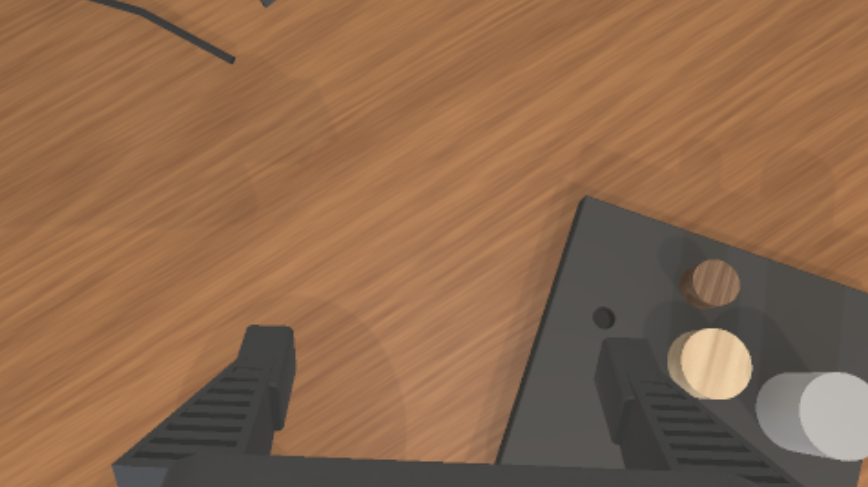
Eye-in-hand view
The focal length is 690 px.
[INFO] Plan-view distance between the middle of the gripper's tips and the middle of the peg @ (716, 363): 4in
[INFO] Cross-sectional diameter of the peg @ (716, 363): 1in
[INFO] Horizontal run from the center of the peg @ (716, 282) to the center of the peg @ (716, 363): 1in
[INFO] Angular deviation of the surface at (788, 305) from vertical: 90°
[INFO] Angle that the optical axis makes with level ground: 79°
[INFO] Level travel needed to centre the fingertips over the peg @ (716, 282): 4in
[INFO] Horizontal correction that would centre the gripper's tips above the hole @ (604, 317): 3in
